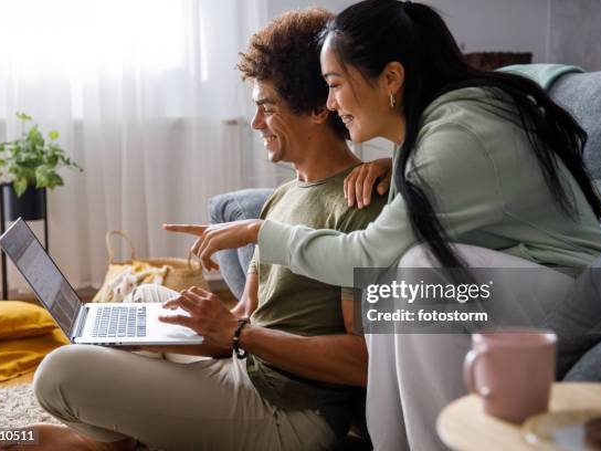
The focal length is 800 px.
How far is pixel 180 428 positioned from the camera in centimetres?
145

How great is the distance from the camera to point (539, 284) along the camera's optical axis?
120 cm

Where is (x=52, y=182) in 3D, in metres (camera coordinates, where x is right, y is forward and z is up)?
(-0.98, 3.17, 0.17)

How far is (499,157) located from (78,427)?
0.90 meters

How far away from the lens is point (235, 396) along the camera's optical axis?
1468 millimetres

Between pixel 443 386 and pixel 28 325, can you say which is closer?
pixel 443 386

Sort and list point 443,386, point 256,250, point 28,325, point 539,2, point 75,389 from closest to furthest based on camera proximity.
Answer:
point 443,386
point 75,389
point 256,250
point 28,325
point 539,2

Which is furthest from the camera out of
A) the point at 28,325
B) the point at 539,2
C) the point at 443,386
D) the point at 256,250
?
the point at 539,2

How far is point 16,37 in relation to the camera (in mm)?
3406

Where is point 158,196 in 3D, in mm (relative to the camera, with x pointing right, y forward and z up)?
(-642, 3623, 132)

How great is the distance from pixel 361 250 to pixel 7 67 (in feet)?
8.65

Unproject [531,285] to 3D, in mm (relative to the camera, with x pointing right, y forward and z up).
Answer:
(347, 1207, -90)

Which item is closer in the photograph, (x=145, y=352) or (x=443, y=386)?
(x=443, y=386)

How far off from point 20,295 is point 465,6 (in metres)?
2.55

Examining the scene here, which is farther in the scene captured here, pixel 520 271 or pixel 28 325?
pixel 28 325

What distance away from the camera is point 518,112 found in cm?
126

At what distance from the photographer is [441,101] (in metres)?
1.26

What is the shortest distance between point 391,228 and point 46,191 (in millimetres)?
2577

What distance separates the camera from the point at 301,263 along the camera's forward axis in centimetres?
129

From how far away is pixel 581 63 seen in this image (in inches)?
154

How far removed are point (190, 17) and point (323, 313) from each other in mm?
2434

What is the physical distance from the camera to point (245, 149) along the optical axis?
378 cm

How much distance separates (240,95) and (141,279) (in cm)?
117
